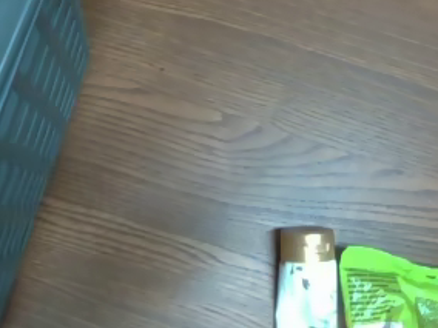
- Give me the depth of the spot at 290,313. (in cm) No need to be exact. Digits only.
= 44
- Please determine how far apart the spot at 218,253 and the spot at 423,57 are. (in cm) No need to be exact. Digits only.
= 29
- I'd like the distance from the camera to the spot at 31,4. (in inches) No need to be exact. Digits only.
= 8
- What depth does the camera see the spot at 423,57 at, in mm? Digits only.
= 505
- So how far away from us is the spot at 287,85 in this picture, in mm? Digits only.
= 493
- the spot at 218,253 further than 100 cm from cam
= no
